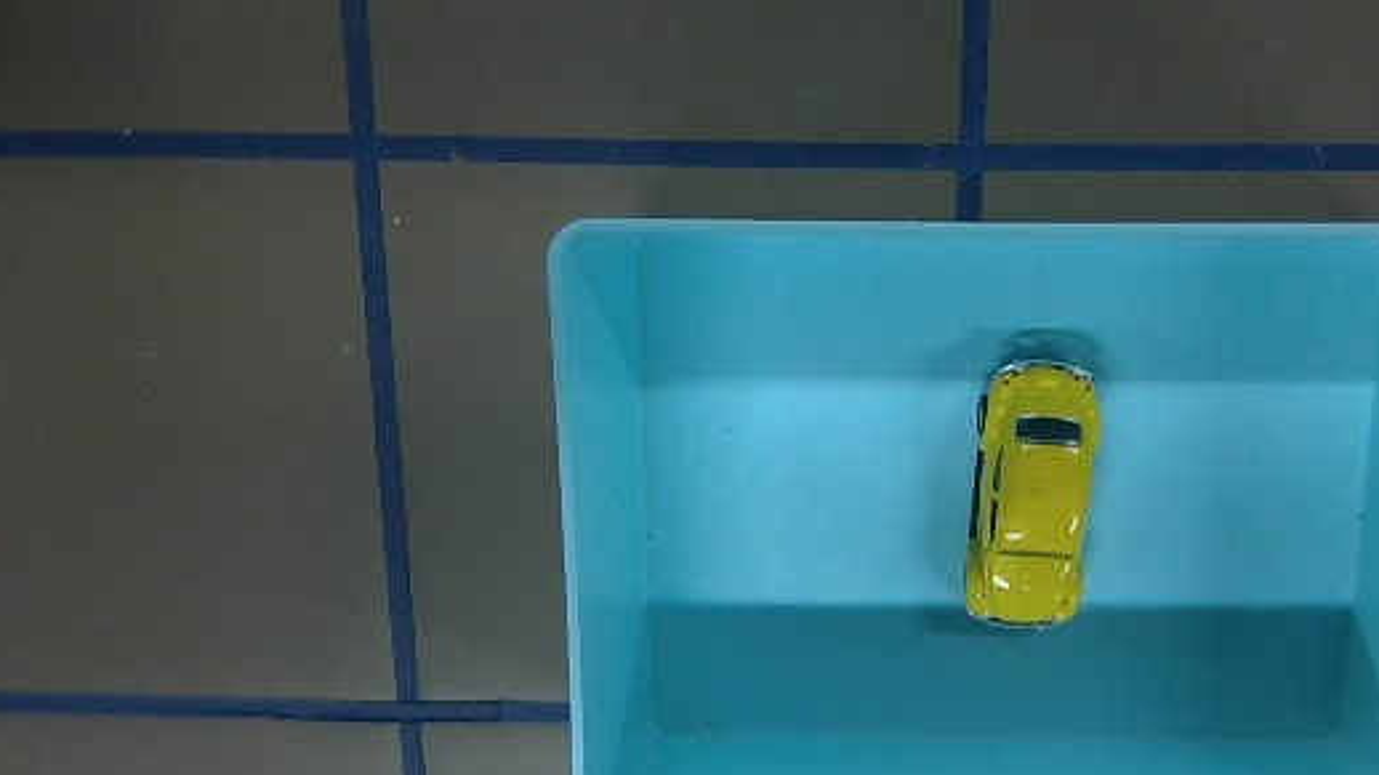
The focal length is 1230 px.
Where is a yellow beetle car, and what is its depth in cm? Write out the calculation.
Position in the image: (1036, 416)
Edges: (1024, 628), (1044, 362)
Span in pixels = sqrt((1044 - 1024)^2 + (628 - 362)^2) = 267 px
Actual span ≈ 11.0 cm
Distance = focal length * actual span / span in pixels = 1230 * 11.0 / 267 = 50.7 cm
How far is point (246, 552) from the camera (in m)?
0.527
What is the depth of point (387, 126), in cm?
48.8
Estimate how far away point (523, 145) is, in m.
0.489
